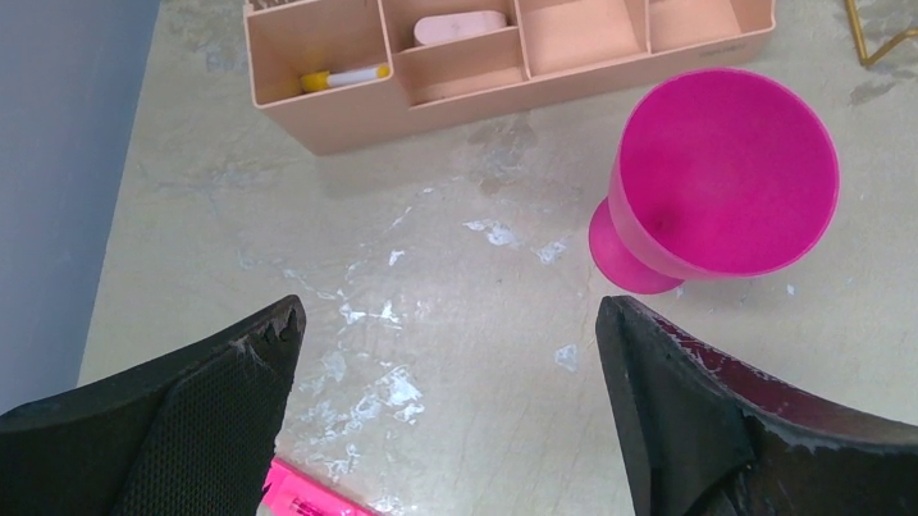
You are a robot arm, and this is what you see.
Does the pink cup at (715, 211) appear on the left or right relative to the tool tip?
Right
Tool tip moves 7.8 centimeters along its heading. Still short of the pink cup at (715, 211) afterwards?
Yes
